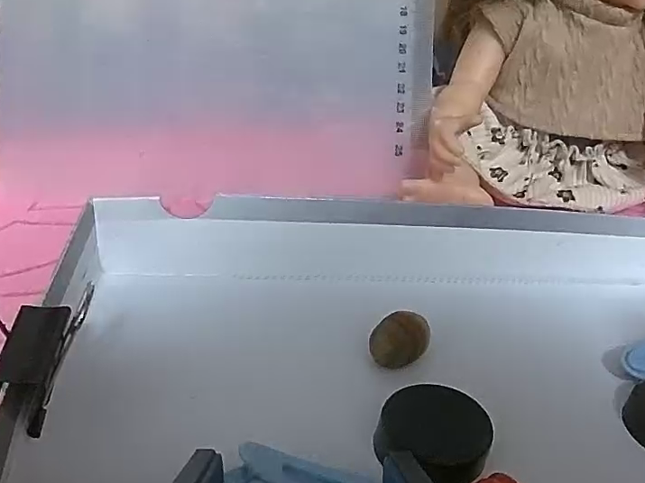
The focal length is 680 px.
If I put my fingers on the left side of the brown nut at (399, 341), from the camera's view, are they between the brown nut at (399, 341) and the black binder clip at (32, 359)?
yes
Starting at the brown nut at (399, 341) in the picture, which direction, right or left, leads horizontally to the black binder clip at (32, 359)?
left
